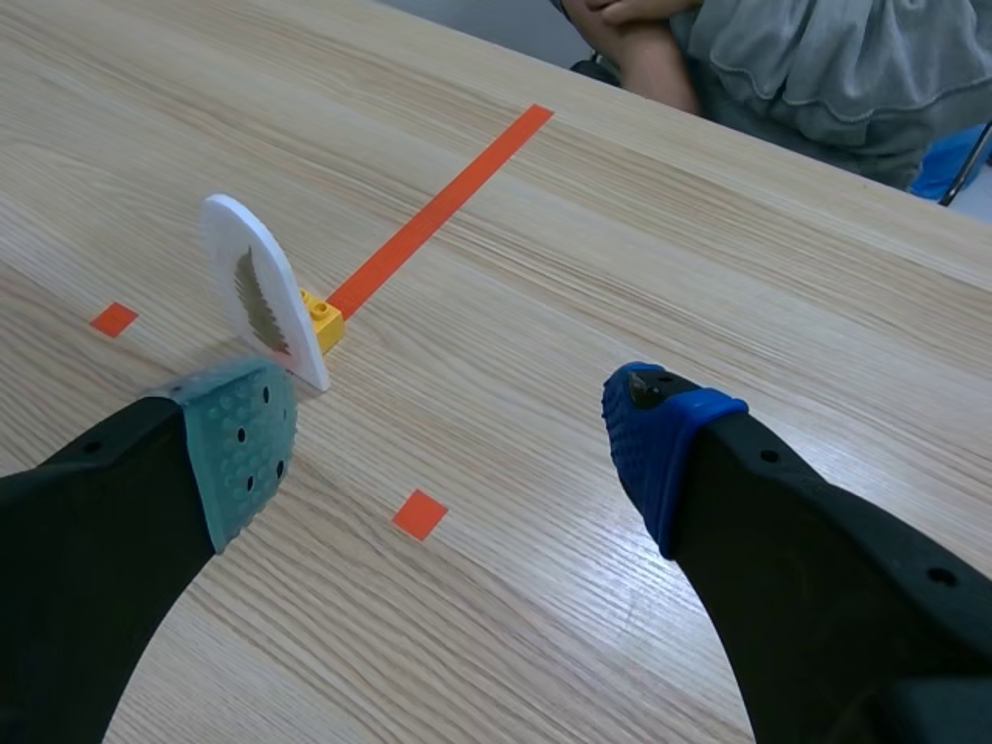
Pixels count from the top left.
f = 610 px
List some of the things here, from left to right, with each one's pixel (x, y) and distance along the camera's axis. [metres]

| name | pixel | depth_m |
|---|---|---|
| orange tape strip | [113, 318] | 0.351 |
| yellow toy block | [327, 324] | 0.336 |
| orange tape strip | [358, 287] | 0.373 |
| orange tape strip | [420, 513] | 0.294 |

